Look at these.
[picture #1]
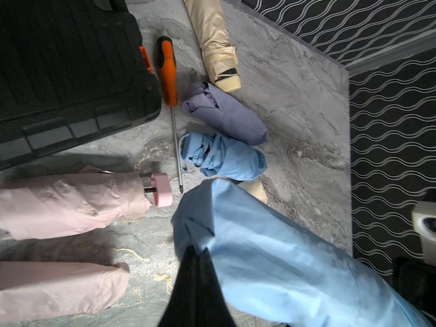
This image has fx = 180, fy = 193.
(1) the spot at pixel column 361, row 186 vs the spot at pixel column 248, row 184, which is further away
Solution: spot at pixel column 361, row 186
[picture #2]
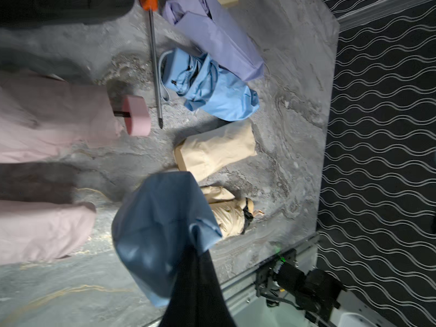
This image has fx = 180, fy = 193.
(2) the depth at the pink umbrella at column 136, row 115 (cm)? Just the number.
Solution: 19.7
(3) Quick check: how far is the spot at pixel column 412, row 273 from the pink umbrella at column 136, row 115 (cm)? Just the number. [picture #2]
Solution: 83.8
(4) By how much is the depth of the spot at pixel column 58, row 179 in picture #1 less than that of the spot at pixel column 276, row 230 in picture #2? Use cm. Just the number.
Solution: 35.7
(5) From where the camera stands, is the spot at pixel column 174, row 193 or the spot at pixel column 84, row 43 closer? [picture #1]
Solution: spot at pixel column 84, row 43
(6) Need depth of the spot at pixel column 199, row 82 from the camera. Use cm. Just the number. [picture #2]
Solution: 25.3
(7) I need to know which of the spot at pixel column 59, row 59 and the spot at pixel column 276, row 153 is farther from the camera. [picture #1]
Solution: spot at pixel column 276, row 153
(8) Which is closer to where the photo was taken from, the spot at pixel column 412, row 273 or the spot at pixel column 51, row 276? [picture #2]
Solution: spot at pixel column 51, row 276
